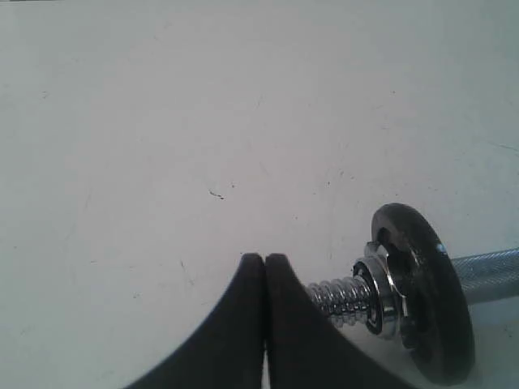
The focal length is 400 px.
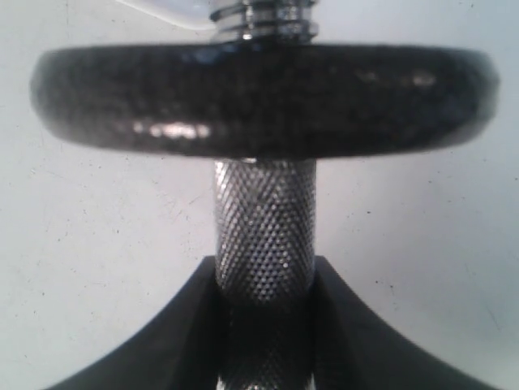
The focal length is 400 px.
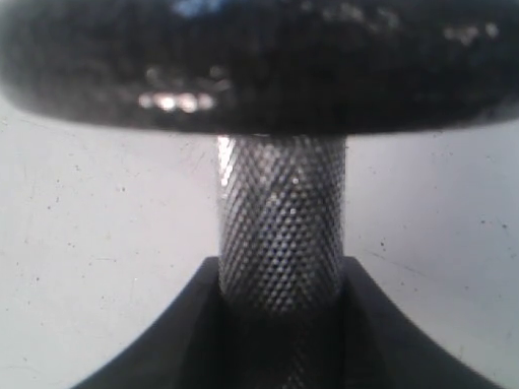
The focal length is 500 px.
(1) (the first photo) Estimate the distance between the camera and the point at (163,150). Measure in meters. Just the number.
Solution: 0.364
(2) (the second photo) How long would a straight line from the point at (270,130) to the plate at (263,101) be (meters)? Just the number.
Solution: 0.005
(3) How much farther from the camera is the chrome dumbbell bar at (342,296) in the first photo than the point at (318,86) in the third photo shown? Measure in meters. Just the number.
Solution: 0.135
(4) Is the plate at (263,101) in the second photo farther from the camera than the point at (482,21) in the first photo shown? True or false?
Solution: False
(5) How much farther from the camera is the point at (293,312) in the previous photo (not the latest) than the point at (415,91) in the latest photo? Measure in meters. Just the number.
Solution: 0.027
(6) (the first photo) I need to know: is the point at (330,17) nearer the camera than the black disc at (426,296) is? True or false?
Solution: False
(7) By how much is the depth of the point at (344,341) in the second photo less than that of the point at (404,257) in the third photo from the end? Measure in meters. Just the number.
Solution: 0.116
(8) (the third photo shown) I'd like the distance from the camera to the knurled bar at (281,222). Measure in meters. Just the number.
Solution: 0.088
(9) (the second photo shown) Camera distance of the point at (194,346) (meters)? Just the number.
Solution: 0.072
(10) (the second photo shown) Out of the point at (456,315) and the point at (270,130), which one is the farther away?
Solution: point at (456,315)
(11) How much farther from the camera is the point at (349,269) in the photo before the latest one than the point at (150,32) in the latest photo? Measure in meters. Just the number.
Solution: 0.109
